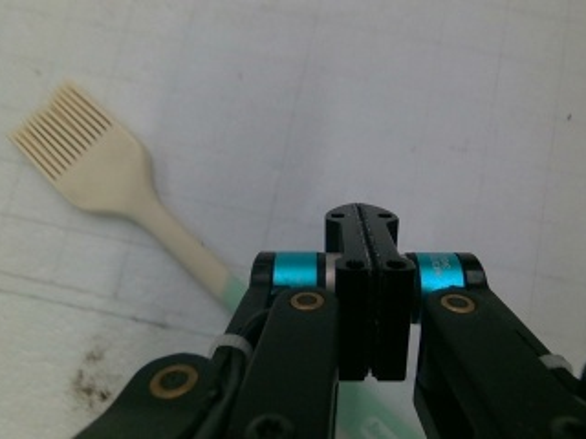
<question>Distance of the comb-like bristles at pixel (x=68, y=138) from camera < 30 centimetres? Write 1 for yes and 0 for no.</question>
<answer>1</answer>
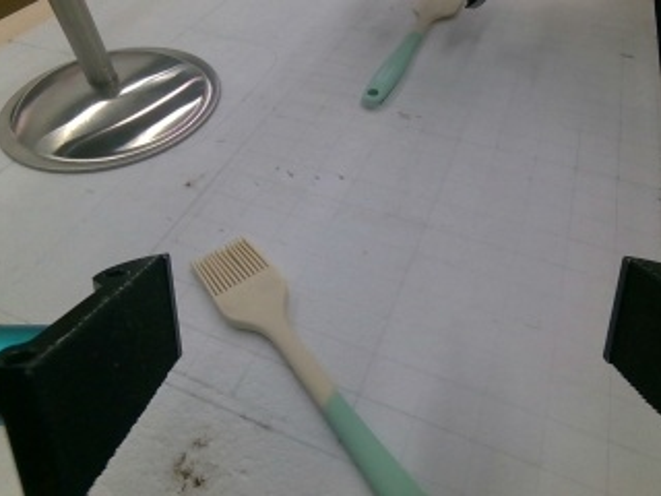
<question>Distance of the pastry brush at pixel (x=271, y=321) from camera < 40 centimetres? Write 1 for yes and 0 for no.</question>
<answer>1</answer>
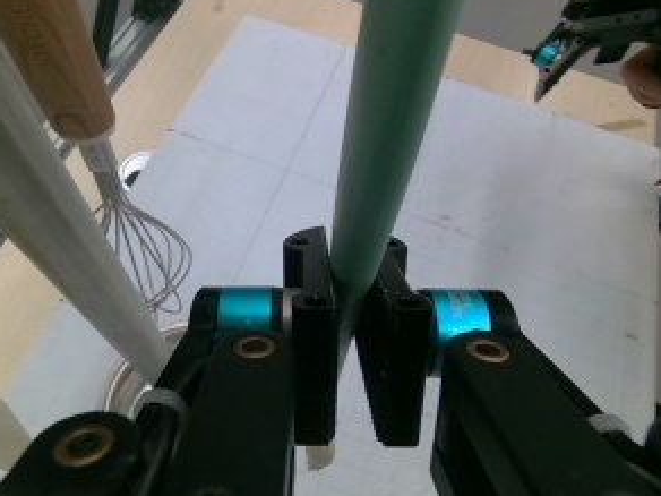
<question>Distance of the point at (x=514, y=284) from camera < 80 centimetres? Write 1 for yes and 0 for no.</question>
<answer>1</answer>
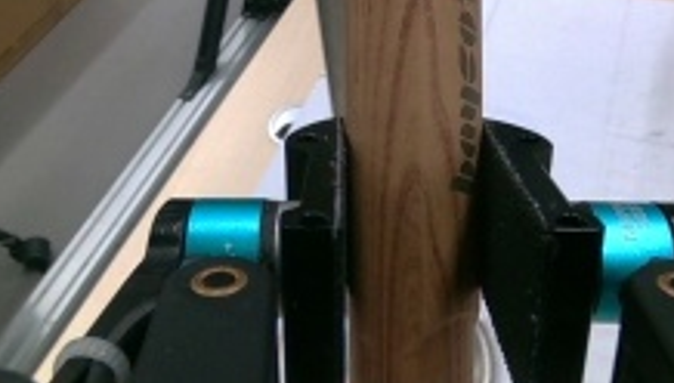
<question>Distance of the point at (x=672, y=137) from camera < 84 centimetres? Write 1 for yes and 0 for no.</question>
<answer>1</answer>
